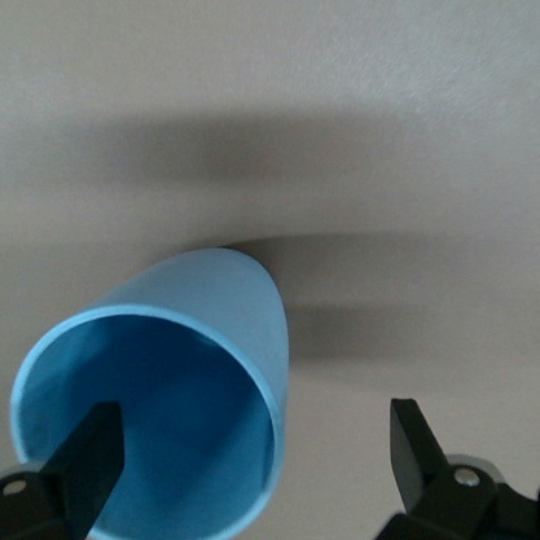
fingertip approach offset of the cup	0.074 m.
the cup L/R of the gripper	Left.
